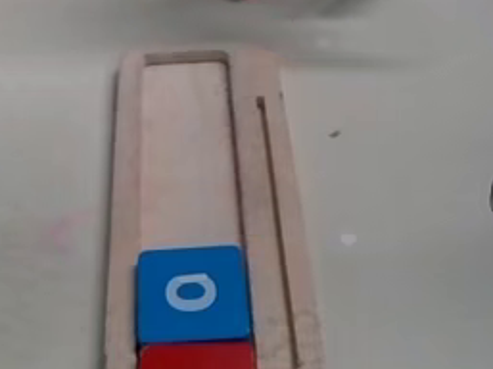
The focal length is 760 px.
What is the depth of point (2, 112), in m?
0.283
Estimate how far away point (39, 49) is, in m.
0.308
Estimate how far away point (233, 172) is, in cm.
25.3
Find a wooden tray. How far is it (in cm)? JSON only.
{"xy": [204, 175], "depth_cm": 25.3}
